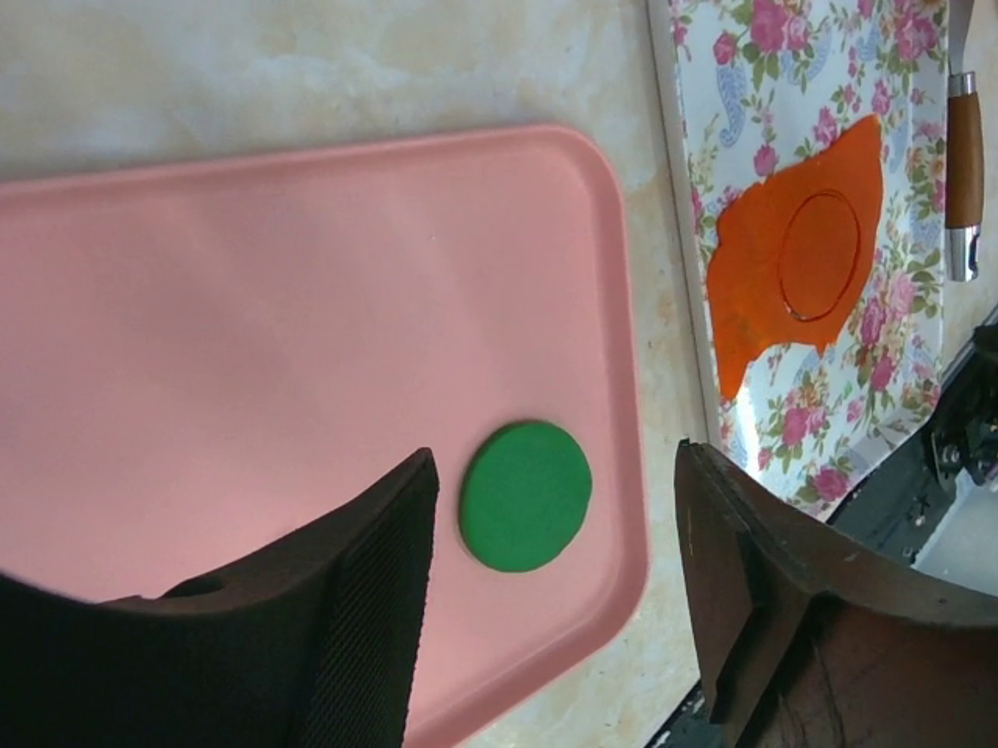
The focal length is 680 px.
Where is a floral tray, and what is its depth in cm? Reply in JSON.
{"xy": [777, 69], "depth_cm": 30.5}
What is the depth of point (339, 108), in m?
0.197
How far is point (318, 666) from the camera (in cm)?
7.3
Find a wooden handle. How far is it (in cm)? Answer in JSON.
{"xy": [966, 109], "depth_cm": 38.9}
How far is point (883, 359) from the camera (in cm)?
42.3
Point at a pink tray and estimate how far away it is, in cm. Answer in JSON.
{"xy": [198, 334], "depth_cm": 18.6}
